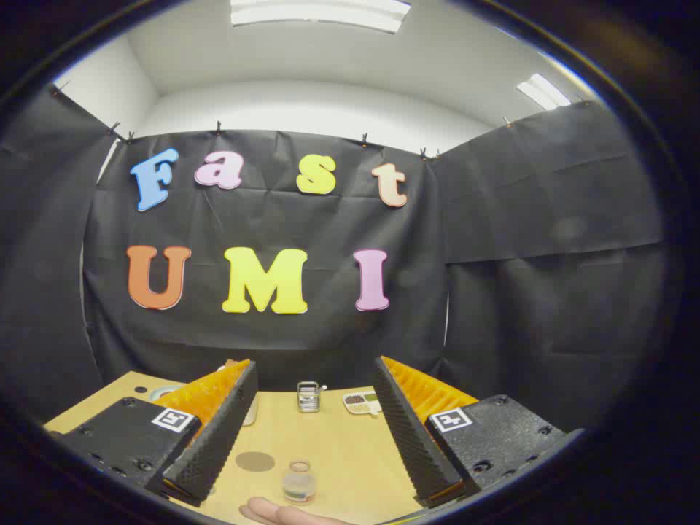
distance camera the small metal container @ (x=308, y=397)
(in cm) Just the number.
64.1
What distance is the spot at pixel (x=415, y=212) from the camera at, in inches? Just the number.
46.7
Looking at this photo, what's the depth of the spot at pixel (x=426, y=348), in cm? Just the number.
106.1
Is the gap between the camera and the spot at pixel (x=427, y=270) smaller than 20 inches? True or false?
false
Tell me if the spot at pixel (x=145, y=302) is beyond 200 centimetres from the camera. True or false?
false
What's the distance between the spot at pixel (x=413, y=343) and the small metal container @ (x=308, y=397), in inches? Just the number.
23.2
